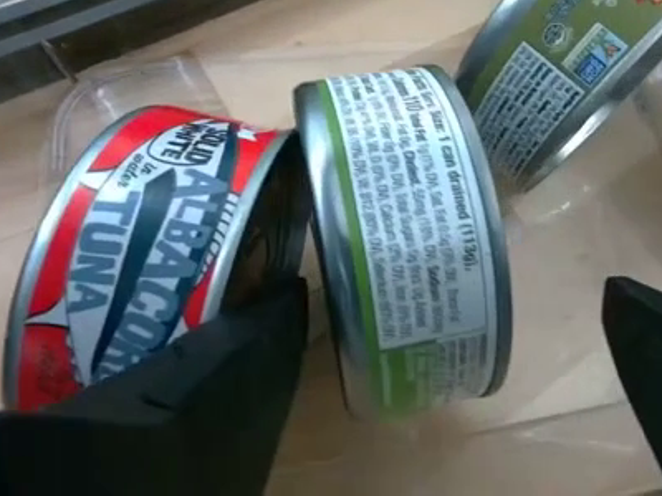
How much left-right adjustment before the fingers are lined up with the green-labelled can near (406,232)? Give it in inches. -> left by 0.4
